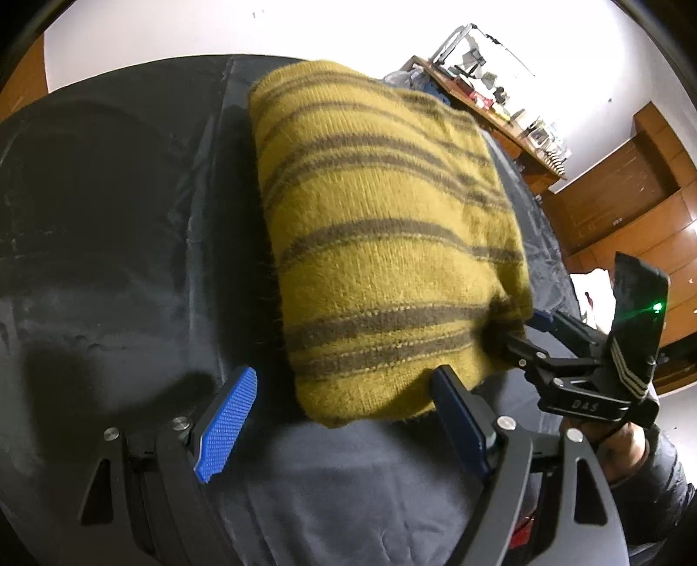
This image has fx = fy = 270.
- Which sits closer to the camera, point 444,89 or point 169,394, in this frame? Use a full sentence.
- Weighing point 444,89 against point 169,394 for camera distance, the nearer is point 169,394.
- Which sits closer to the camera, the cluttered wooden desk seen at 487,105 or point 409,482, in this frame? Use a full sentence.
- Weighing the cluttered wooden desk seen at 487,105 against point 409,482 for camera distance, the nearer is point 409,482.
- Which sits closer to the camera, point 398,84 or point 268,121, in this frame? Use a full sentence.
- Weighing point 398,84 against point 268,121 for camera distance, the nearer is point 268,121.
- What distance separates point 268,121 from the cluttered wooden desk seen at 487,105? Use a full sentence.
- The distance from point 268,121 to the cluttered wooden desk seen at 487,105 is 1757 mm.
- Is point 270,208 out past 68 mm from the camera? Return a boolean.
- true
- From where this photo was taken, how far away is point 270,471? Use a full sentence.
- The camera sees point 270,471 at a depth of 127 mm.
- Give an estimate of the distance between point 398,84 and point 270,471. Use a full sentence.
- In the real scene, point 398,84 and point 270,471 are separated by 1824 mm, point to point.
